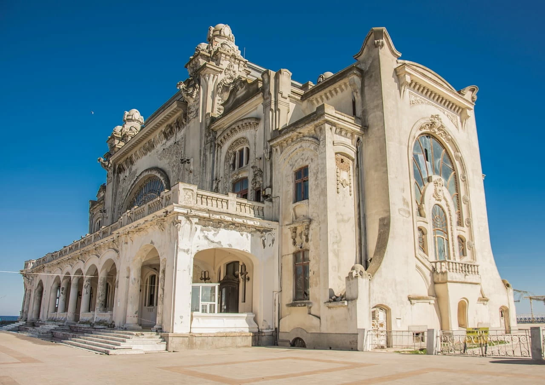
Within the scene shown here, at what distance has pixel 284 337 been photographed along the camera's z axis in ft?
68.3

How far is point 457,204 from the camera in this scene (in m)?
26.2

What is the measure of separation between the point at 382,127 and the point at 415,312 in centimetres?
859

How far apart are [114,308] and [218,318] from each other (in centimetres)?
775

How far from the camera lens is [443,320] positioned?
21.0 m

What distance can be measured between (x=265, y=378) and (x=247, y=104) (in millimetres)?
18779

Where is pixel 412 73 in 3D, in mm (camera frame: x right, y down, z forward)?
(7171, -6123, 23750)

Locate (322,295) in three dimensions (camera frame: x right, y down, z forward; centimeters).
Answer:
(211, 435, 1952)

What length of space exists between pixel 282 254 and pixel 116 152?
28.9 meters

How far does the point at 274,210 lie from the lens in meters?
23.1

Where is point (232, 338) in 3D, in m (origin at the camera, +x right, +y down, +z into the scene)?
(-1.74, 6.31, 20.00)

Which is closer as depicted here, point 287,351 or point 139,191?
point 287,351

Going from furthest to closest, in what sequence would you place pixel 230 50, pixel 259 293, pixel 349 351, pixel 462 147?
pixel 230 50, pixel 462 147, pixel 259 293, pixel 349 351

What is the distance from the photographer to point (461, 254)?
2522cm

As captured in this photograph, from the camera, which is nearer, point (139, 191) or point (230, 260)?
point (230, 260)

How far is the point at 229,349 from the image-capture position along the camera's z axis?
19.0 m

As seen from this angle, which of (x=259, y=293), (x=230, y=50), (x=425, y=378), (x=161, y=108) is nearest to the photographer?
(x=425, y=378)

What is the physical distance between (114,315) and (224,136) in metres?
12.1

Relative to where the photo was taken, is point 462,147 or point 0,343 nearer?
point 0,343

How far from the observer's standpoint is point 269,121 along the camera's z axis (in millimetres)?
24625

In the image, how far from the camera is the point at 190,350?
730 inches

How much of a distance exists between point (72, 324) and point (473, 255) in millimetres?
25064

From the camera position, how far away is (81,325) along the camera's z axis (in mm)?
27797
